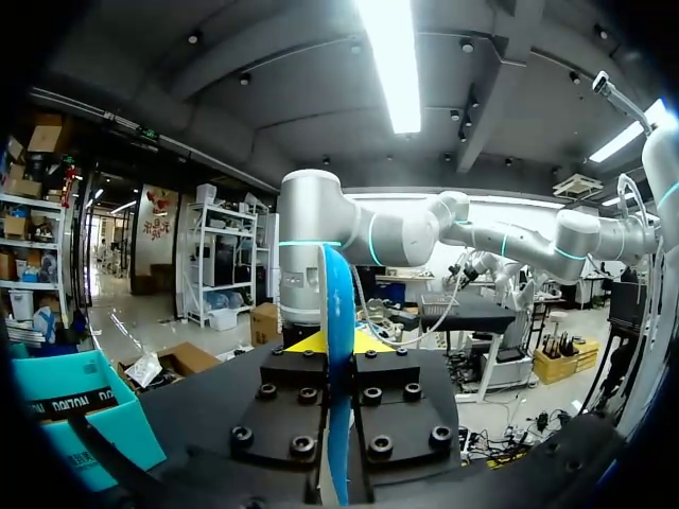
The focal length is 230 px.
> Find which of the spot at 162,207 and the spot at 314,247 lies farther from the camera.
the spot at 162,207
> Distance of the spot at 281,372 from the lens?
7 cm
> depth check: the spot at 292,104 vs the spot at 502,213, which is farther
the spot at 502,213
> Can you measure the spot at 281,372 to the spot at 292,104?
373 cm
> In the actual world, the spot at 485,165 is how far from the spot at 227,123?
523 cm
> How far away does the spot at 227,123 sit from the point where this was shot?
297 cm
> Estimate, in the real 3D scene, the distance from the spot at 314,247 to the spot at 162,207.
343 cm
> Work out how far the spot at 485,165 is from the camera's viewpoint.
403 cm
